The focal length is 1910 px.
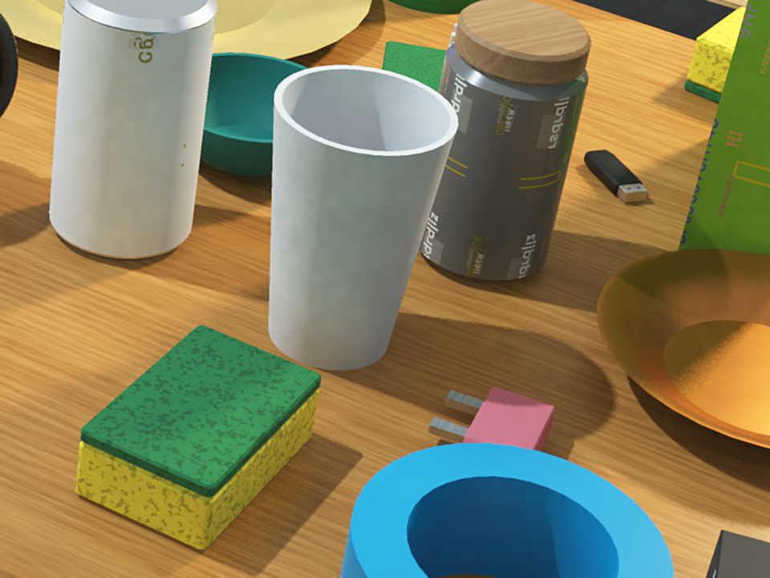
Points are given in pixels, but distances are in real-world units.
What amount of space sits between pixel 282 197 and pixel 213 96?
8.31 inches

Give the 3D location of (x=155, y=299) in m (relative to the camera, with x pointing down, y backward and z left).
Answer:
(0.004, -0.852, 0.102)

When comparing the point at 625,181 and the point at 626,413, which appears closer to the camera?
the point at 626,413

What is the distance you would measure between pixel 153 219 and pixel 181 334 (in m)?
0.061

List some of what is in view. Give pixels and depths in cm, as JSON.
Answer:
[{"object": "cup", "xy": [350, 207], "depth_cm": 77.2}, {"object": "can", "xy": [130, 124], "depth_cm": 83.0}]

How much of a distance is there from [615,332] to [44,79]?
34.6cm

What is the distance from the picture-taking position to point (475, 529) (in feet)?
2.351

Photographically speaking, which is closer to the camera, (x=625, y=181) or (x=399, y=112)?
(x=399, y=112)

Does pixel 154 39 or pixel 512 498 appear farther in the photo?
pixel 154 39

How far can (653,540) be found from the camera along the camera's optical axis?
68.6 centimetres

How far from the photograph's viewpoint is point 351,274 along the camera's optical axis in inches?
31.25

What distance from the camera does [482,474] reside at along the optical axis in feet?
2.307

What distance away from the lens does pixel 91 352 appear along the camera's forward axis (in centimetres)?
81.0

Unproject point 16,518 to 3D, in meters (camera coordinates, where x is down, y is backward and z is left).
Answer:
(0.086, -0.716, 0.138)

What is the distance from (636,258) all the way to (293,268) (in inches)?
8.55

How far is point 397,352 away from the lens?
0.846 metres

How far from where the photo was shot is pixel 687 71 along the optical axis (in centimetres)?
113.8

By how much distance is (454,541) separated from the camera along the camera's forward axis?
71.7 centimetres
